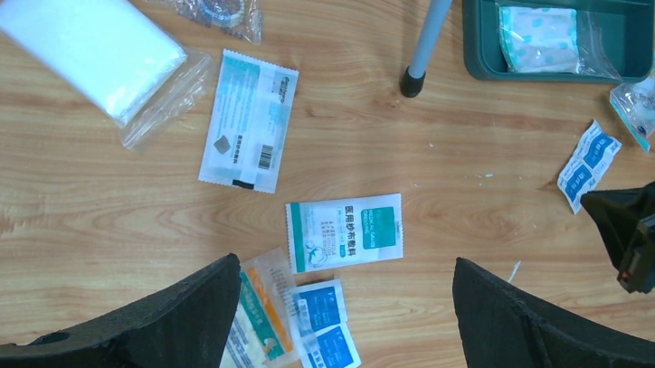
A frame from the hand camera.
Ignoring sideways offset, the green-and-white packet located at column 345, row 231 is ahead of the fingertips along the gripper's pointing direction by 127 millimeters.
